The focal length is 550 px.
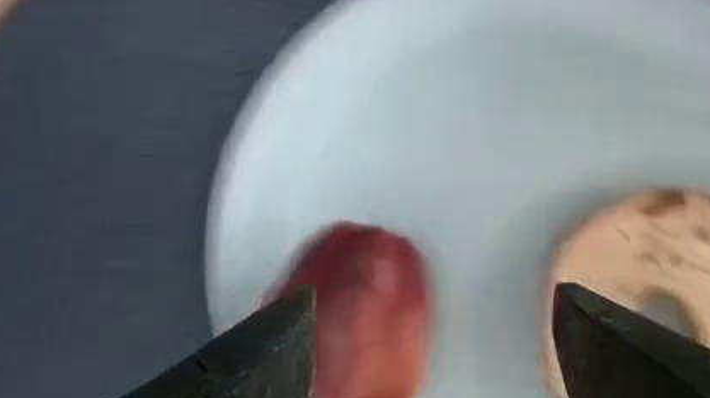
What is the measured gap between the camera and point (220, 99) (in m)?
0.285

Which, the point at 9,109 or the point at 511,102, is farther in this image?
the point at 9,109

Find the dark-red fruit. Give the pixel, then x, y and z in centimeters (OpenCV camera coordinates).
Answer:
(361, 347), at (0.3, 5.1, 19.0)

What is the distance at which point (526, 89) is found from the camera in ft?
0.819

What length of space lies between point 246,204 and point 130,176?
7.1 cm

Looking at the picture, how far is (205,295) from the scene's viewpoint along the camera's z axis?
0.270 m

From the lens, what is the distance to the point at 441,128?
25.5 centimetres

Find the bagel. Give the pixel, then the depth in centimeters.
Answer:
(685, 284), 20.2 centimeters

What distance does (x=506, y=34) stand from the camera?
25.3 centimetres

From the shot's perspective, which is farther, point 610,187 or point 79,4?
point 79,4

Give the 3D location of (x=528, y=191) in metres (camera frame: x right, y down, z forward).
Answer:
(0.078, -0.003, 0.243)

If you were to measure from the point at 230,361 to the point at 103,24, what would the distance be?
0.934 feet

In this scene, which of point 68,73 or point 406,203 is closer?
point 406,203

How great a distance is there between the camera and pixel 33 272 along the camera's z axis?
292 millimetres

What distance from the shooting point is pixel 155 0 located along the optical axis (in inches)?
11.91

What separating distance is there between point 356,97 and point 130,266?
139mm

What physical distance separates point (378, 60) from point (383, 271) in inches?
4.37

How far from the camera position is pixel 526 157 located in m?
0.246

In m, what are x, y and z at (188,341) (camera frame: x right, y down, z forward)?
(-0.079, 0.068, 0.268)
